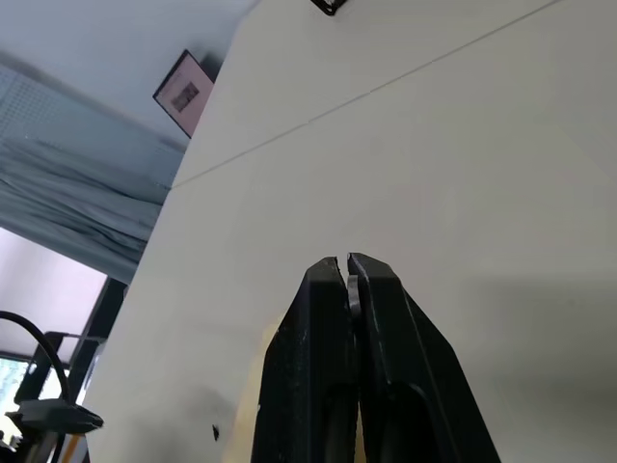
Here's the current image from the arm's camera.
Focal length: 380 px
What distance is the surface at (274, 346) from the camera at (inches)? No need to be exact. About 3 in
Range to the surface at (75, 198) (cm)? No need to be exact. About 119 cm
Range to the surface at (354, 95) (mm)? About 282 mm
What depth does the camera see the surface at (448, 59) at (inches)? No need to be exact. About 8 in
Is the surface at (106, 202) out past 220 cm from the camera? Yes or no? No
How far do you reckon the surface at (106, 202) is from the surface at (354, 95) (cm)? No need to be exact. About 116 cm
